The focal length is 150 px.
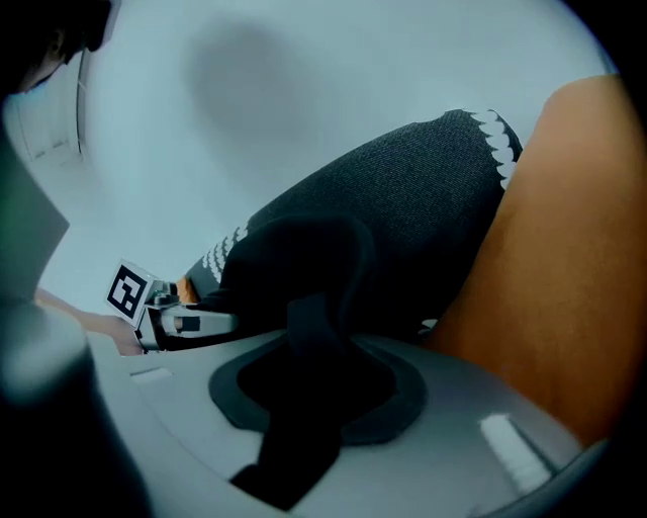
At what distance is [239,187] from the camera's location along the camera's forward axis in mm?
290

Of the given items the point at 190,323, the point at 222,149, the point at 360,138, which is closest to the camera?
the point at 190,323

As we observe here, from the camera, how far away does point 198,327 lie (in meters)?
0.145

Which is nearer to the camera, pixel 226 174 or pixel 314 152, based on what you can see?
pixel 314 152

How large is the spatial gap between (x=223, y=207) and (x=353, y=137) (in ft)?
1.054

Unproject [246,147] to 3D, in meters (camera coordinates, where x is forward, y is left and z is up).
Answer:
(0.235, 0.146, 0.208)

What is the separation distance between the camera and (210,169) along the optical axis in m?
0.275

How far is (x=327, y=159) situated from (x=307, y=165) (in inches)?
1.37

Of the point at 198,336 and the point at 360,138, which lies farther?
the point at 360,138

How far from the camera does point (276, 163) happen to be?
245 mm

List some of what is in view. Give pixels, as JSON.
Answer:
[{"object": "black backpack strap", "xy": [313, 334]}]

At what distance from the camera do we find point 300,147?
221 millimetres

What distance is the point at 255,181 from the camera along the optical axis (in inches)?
10.83

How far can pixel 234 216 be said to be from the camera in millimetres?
331

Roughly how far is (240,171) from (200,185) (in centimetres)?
14.2

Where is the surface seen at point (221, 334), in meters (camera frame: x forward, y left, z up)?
(0.158, 0.126, -0.096)

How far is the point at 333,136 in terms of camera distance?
0.660 ft

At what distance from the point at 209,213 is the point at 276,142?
0.262 meters
